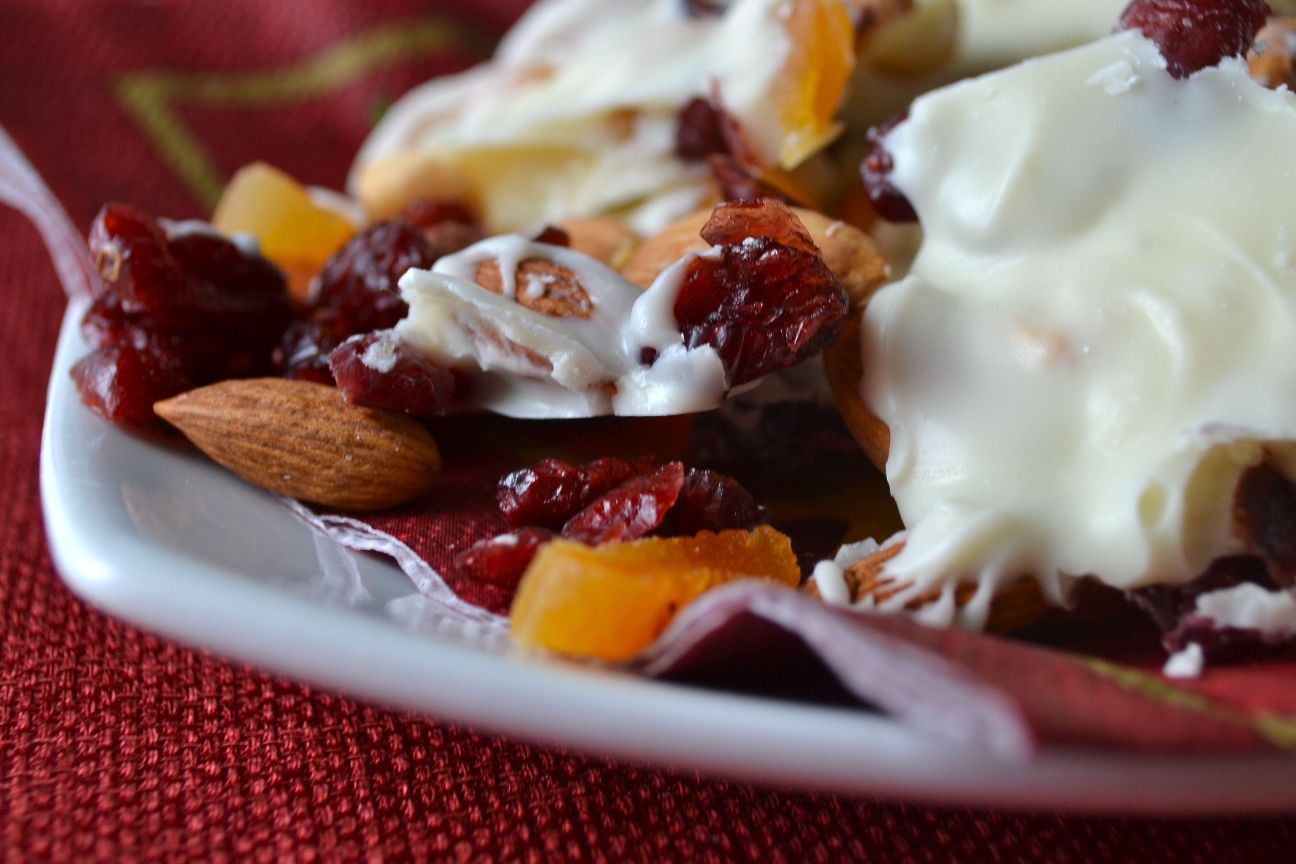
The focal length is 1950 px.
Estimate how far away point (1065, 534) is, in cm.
13.9
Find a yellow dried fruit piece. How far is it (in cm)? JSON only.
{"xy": [635, 587], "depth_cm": 13.2}
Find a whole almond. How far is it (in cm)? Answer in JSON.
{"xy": [307, 440], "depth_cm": 15.0}
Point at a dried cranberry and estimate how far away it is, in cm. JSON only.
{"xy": [174, 314], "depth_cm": 16.2}
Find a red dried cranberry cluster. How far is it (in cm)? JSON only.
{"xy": [603, 509], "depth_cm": 14.5}
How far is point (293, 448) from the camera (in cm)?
15.0
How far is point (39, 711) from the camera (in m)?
0.152
